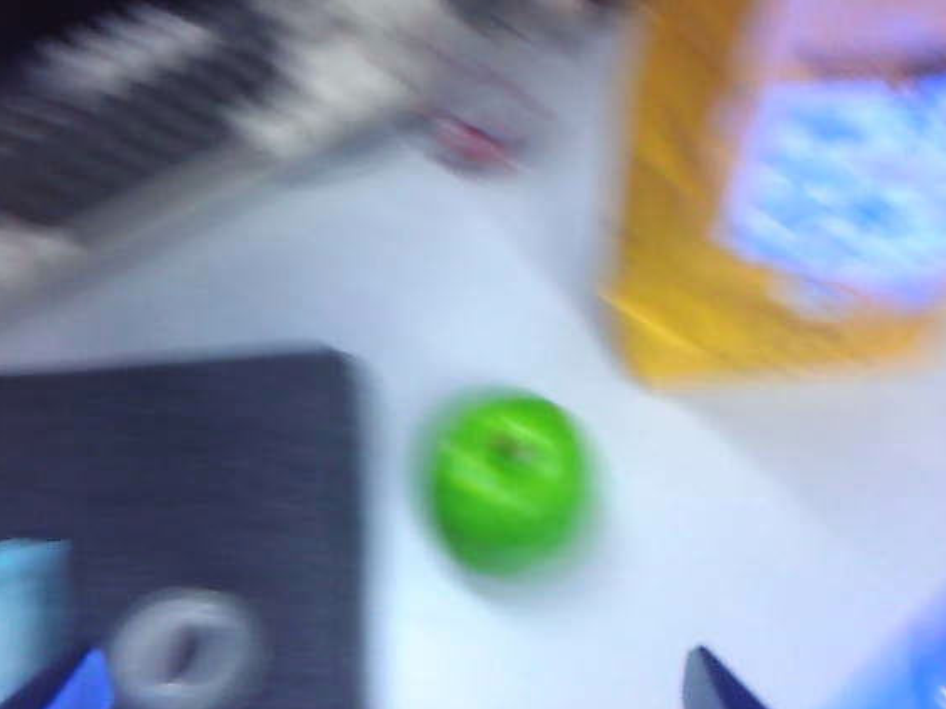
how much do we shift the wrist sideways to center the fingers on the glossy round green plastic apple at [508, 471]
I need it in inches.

Right: 1.0 inches

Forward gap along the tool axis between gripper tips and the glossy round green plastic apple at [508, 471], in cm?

17.4 centimetres

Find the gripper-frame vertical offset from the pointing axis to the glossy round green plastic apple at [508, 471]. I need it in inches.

Down: 4.2 inches

